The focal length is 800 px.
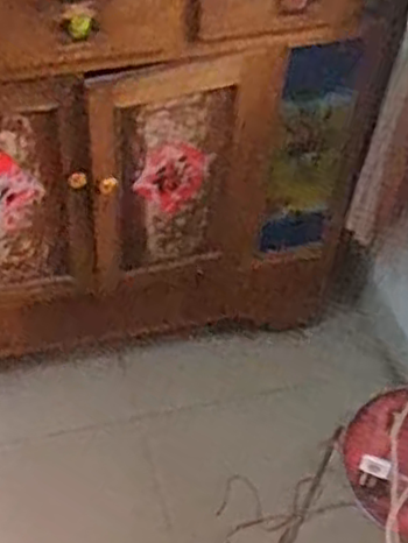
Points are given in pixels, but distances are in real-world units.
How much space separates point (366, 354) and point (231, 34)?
76.5cm

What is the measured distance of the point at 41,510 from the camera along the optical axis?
166.0 cm

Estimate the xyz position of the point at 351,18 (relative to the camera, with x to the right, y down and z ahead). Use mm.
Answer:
(231, -399, 1364)

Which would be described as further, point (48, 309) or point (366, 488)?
point (48, 309)

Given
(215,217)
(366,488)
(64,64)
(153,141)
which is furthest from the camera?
(215,217)

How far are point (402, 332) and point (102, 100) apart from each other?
817mm

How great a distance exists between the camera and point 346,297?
174.7 cm

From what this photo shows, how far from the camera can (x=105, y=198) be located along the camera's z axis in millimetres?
1456

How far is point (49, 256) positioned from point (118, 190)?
225 mm

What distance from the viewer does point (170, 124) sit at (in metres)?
1.40

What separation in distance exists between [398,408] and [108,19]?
2.409ft

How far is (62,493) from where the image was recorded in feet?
5.57

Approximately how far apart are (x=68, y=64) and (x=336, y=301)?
785mm

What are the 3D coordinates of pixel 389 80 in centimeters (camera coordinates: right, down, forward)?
(31.4, -32.1, 145.9)

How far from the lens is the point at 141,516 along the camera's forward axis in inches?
63.07

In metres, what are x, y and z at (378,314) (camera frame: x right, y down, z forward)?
(0.366, 0.095, 1.739)

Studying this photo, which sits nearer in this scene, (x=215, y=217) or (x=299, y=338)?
(x=215, y=217)

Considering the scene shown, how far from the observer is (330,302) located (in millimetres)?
1750

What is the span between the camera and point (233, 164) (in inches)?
59.75

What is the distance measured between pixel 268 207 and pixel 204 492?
0.59 metres

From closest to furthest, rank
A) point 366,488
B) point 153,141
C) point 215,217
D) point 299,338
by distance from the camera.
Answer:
point 366,488 → point 153,141 → point 215,217 → point 299,338

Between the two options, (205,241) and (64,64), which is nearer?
(64,64)

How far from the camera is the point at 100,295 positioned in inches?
65.84
